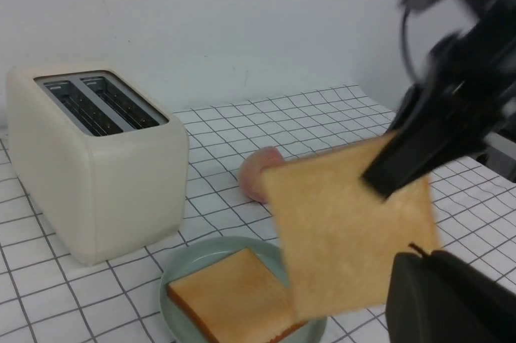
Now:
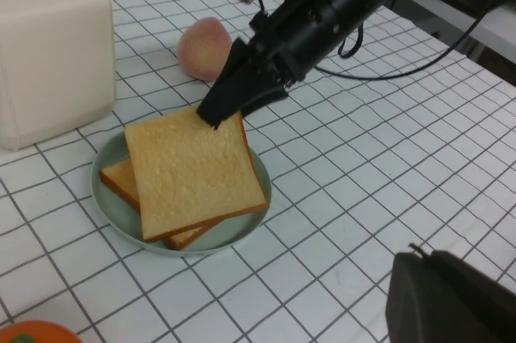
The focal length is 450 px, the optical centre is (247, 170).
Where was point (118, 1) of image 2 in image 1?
[187, 129]
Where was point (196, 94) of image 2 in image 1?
[253, 214]
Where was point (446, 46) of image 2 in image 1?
[495, 173]
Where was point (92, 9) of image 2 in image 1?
[173, 145]
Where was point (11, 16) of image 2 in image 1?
[108, 151]
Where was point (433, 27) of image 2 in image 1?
[482, 153]
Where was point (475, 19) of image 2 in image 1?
out of view
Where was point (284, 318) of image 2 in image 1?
out of view
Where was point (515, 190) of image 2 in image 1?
out of view
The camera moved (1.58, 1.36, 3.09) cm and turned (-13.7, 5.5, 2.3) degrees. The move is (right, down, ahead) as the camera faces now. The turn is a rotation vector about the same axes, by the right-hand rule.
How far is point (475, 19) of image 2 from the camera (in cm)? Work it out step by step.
In image 1: out of view, so can't triangulate
Depth ≈ 108.2 cm
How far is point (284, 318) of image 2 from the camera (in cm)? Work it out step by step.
In image 1: out of view, so can't triangulate
Depth ≈ 40.8 cm
